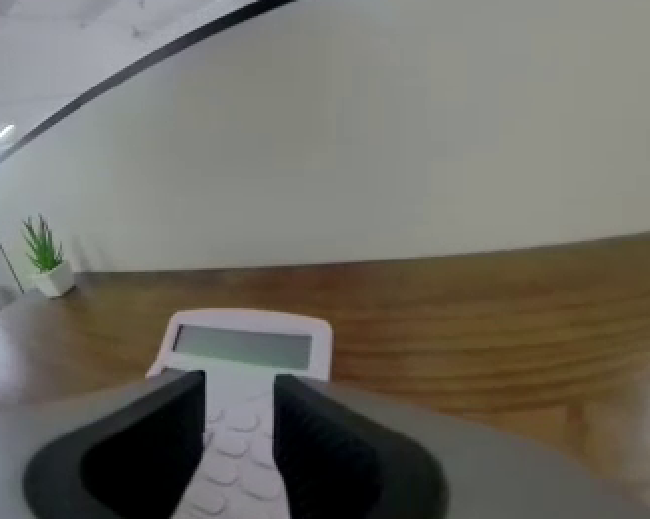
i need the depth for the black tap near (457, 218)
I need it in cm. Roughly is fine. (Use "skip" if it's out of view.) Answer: skip
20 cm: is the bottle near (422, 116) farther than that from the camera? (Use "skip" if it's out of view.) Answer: skip
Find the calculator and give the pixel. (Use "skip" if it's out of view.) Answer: (229, 494)
